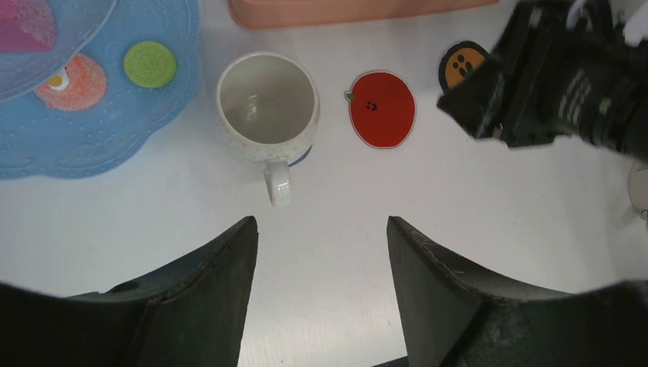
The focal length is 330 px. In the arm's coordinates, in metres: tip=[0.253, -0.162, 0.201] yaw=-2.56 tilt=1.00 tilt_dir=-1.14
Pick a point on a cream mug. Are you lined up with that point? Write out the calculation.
Cream mug: pixel (266, 91)
Spot straight below the gripper: (280, 220)
Offset right in the picture ≈ -0.019 m
Offset up in the picture ≈ 0.124 m
Picture right, in the arm's axes = (cos(yaw), sin(yaw)) = (cos(-2.56), sin(-2.56)) = (-0.836, -0.549)
Picture up, in the arm's axes = (-sin(yaw), cos(yaw)) = (0.549, -0.836)
Move = offset right × picture right + offset up × picture up = -0.019 × (-0.836, -0.549) + 0.124 × (0.549, -0.836) = (0.084, -0.093) m
Goal = tip + move = (0.253, -0.162) + (0.084, -0.093) = (0.337, -0.255) m
Length of the move = √(0.084² + (-0.093)²) = 0.125 m
Lined up (within 0.02 m)? 0.125 ≥ 0.02, so no
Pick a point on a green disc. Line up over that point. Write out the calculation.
Green disc: pixel (149, 60)
Spot straight below the gripper: (280, 220)
Offset right in the picture ≈ -0.127 m
Offset up in the picture ≈ 0.149 m
Picture right, in the arm's axes = (cos(yaw), sin(yaw)) = (cos(-2.56), sin(-2.56)) = (-0.836, -0.549)
Picture up, in the arm's axes = (-sin(yaw), cos(yaw)) = (0.549, -0.836)
Move = offset right × picture right + offset up × picture up = -0.127 × (-0.836, -0.549) + 0.149 × (0.549, -0.836) = (0.188, -0.055) m
Goal = tip + move = (0.253, -0.162) + (0.188, -0.055) = (0.441, -0.217) m
Length of the move = √(0.188² + (-0.055)²) = 0.196 m
Lined up before the move (within 0.02 m)? 0.196 ≥ 0.02, so no
